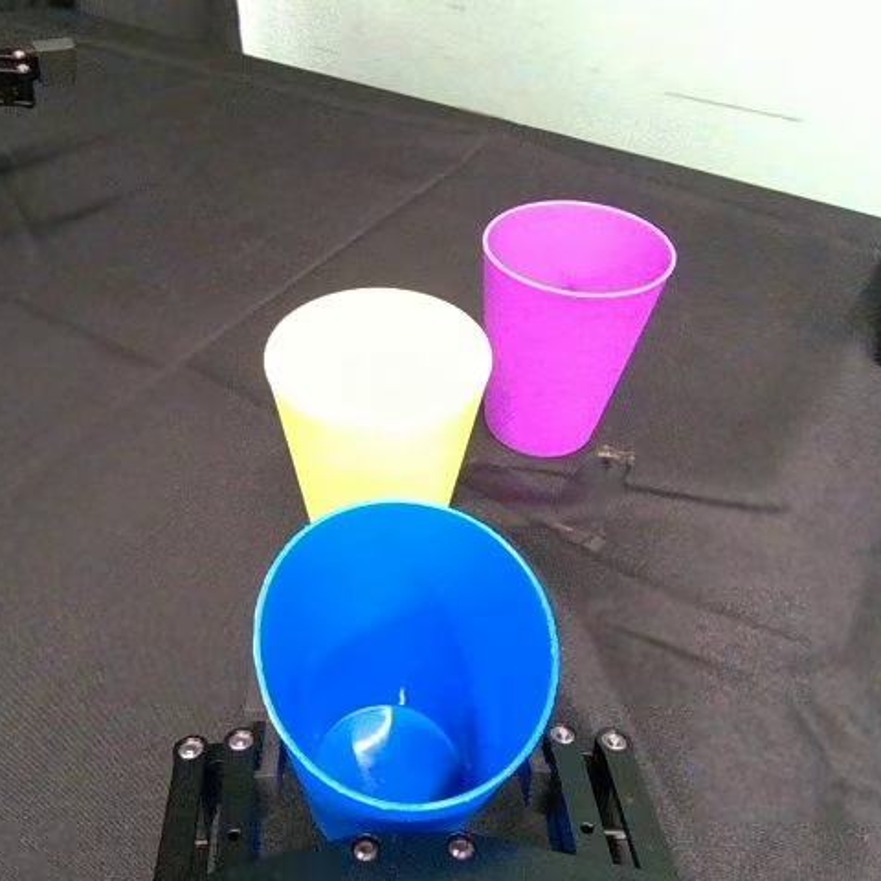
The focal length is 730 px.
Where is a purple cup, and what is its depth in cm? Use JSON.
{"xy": [575, 322], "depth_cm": 23.1}
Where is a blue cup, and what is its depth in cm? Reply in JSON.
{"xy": [402, 667], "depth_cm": 18.7}
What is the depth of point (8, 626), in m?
0.238
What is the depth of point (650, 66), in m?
0.685
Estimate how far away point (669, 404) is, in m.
0.309
